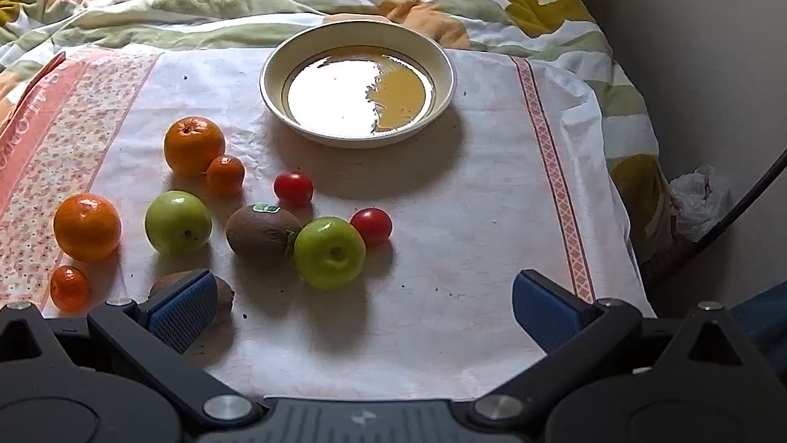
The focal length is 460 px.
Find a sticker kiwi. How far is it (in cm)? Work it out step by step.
Pixel: (263, 234)
Edges: (225, 230), (300, 230)
Apparent span = 300 - 225 = 75 px
Physical span ≈ 5.8 cm
Depth = focal length · physical span / apparent span = 460 · 5.8 / 75 = 35.6 cm
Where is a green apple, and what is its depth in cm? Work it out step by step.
Pixel: (329, 253)
Edges: (311, 221), (346, 284)
Apparent span = √((346 - 311)² + (284 - 221)²) = 72 px
Physical span ≈ 5.2 cm
Depth = focal length · physical span / apparent span = 460 · 5.2 / 72 = 33.2 cm
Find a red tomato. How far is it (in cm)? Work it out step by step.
Pixel: (373, 225)
Edges: (362, 209), (385, 242)
Apparent span = √((385 - 362)² + (242 - 209)²) = 40 px
Physical span ≈ 3.2 cm
Depth = focal length · physical span / apparent span = 460 · 3.2 / 40 = 36.8 cm
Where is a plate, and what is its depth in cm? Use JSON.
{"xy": [447, 75], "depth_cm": 46.9}
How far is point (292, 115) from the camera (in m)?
0.465
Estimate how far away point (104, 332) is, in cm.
7.4
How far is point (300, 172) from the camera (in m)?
0.424
